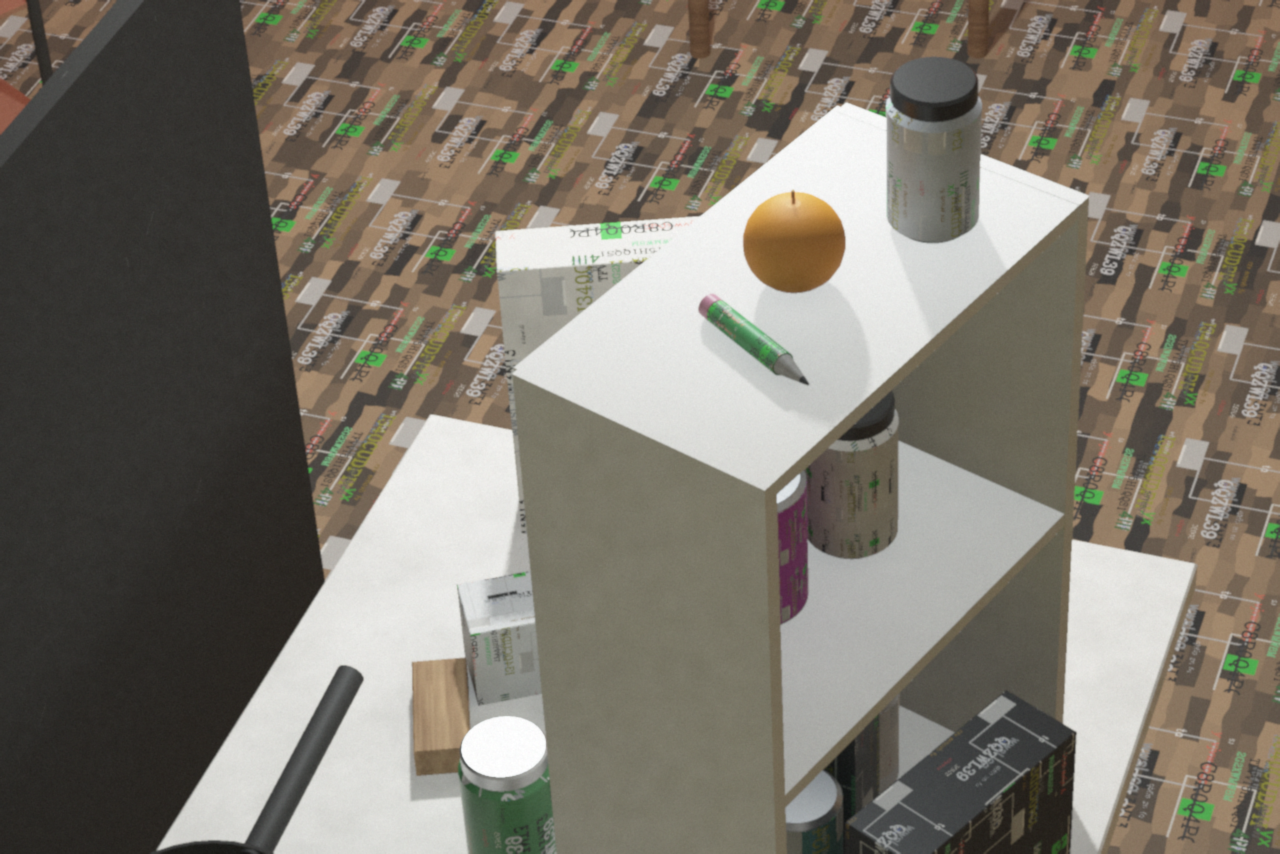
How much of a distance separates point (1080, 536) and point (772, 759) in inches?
66.07

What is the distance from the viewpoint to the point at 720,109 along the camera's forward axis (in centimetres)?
439.1

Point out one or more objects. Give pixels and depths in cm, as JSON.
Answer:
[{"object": "marker", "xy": [750, 338], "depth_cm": 201.8}, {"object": "jar", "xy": [506, 789], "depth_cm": 231.6}]

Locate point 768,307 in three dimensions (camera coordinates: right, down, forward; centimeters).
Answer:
(8.1, -7.6, 206.6)

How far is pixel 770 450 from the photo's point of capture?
195.8cm

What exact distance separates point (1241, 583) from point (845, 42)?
1.19 meters

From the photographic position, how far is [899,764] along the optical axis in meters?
2.50

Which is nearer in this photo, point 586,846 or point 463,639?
point 586,846

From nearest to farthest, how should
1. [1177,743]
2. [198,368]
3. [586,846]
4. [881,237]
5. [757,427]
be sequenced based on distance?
1. [757,427]
2. [881,237]
3. [586,846]
4. [198,368]
5. [1177,743]

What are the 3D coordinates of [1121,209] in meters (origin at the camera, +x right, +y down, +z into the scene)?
(0.615, -0.278, 4.173)

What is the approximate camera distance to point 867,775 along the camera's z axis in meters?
2.37

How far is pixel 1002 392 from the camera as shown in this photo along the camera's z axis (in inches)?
89.65

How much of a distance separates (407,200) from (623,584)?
224.5 centimetres

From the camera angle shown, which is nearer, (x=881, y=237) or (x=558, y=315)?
(x=881, y=237)

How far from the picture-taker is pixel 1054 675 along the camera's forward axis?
2.41 m

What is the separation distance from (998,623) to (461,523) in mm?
540

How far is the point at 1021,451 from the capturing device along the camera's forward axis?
2298 mm

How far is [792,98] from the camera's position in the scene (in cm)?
440.3
